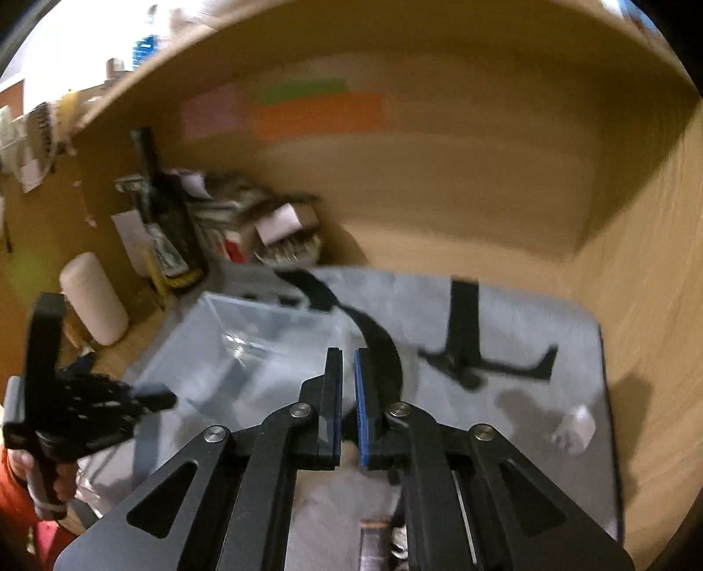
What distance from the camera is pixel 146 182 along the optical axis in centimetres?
27.8

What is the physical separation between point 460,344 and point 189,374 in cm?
29.7

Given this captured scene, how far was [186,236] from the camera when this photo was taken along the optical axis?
335 mm

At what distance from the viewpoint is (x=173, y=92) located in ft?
0.93

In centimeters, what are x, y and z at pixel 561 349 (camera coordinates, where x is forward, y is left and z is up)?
(23.3, -25.0, -6.7)

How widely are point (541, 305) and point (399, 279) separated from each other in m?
0.20

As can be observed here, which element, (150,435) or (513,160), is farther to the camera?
(513,160)

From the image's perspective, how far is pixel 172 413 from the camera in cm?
22.5

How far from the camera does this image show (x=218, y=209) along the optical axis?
1.168 feet

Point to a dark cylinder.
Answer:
(374, 545)

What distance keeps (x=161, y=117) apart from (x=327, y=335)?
581mm

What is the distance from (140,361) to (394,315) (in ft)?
1.14

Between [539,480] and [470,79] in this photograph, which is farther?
[470,79]

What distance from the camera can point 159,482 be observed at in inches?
1.66

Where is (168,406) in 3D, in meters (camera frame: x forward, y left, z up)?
(0.193, 0.160, -0.105)

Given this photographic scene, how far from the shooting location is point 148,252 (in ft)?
1.24

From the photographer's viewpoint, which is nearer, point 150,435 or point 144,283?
point 150,435

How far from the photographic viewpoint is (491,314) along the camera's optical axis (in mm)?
298
